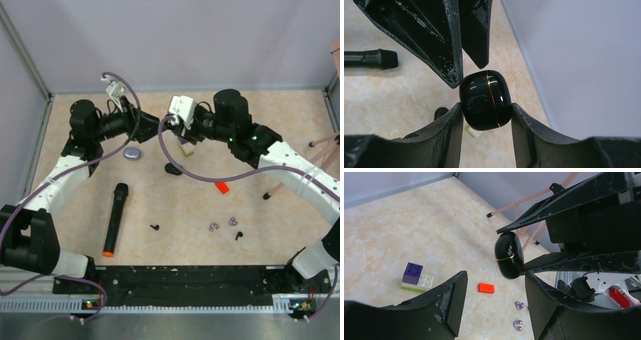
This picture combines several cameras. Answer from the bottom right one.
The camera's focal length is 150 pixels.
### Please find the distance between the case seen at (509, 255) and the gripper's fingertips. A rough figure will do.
about 1 inch

